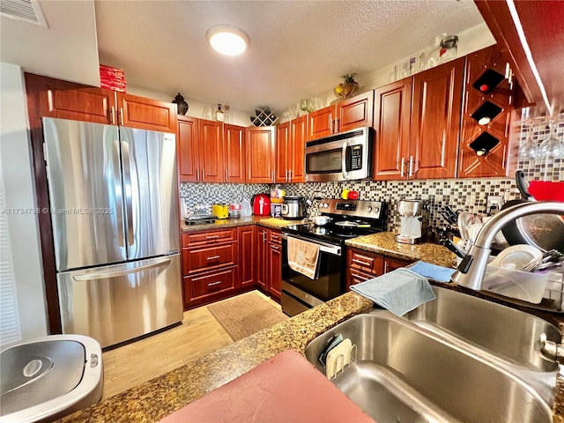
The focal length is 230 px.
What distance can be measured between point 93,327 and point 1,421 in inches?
49.0

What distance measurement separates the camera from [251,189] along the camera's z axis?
352 centimetres

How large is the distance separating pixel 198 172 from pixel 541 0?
2769 millimetres

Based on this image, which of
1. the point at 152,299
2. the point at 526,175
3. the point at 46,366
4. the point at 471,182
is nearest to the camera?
the point at 46,366

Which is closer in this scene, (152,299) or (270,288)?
(152,299)

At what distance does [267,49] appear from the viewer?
1928 mm

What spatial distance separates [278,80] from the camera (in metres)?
2.49

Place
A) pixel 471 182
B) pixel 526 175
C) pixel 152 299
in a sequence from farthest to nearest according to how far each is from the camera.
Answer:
pixel 152 299 → pixel 471 182 → pixel 526 175

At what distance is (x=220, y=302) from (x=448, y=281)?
7.75 feet

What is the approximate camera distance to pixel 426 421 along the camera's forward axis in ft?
2.38

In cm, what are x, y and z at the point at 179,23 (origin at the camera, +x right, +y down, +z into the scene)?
(-72, -132, 162)

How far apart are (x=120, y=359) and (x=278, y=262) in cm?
157

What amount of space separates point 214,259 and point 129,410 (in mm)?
2263

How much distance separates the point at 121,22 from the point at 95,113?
0.74m

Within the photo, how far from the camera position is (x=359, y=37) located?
1782 mm

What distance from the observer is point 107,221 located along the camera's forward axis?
183 cm

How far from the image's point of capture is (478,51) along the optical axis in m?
1.44

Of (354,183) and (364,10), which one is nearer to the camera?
(364,10)

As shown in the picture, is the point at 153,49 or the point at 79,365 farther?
the point at 153,49

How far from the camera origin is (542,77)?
32.1 inches

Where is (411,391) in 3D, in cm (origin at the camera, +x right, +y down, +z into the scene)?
(44, 61, 79)

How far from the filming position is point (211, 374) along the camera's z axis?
0.49 m

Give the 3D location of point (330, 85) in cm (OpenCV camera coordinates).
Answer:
(54, -142, 261)
